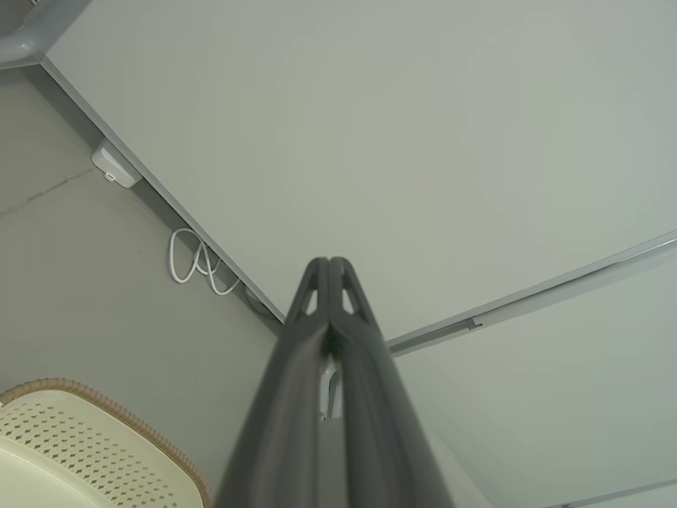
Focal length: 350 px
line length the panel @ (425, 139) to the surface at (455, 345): 0.57 m
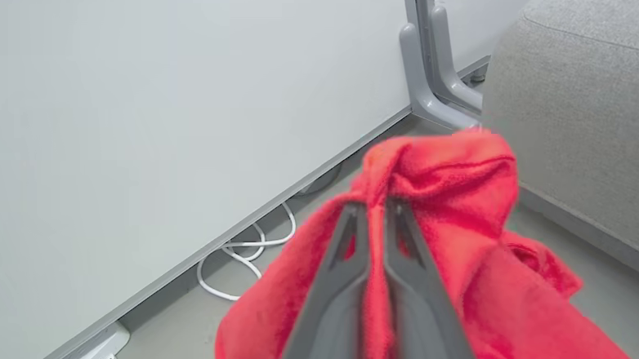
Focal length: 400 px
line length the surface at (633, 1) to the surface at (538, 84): 0.12 m
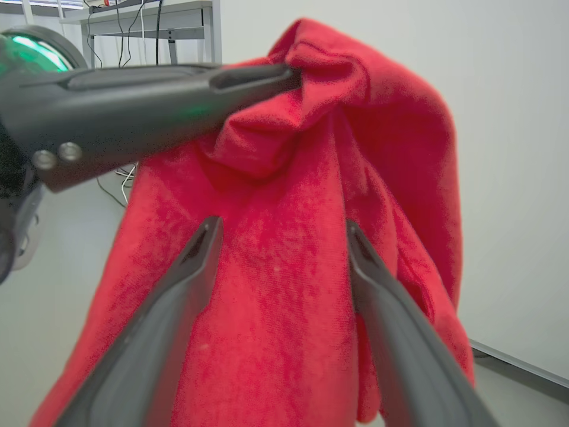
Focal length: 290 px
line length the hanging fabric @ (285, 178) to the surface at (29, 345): 0.86 m
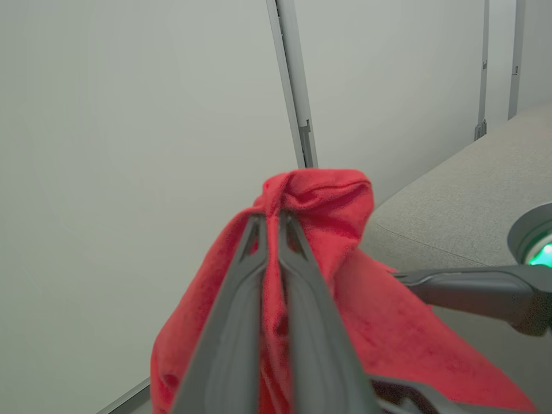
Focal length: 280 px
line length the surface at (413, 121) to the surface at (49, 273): 1.16 m
